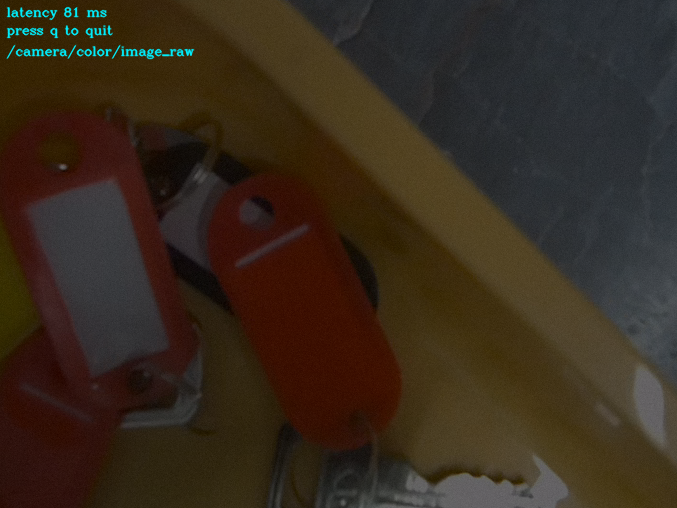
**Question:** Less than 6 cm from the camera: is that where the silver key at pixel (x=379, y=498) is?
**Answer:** No.

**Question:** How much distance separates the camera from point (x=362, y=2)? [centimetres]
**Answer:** 11.8 cm.

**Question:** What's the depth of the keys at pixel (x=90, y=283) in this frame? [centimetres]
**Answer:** 10.7 cm.

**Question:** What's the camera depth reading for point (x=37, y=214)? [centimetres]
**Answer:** 10.2 cm.

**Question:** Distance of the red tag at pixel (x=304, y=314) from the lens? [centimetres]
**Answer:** 11.4 cm.

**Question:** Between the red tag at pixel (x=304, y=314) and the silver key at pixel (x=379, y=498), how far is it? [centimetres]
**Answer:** 3.7 cm.

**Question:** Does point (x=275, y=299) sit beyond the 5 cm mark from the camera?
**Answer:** Yes.

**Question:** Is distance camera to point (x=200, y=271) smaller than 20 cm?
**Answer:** Yes.

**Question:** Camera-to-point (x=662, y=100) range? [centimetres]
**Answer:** 12.1 cm.

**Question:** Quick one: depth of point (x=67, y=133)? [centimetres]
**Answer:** 10.1 cm.

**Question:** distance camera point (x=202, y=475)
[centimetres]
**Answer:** 12.5 cm.

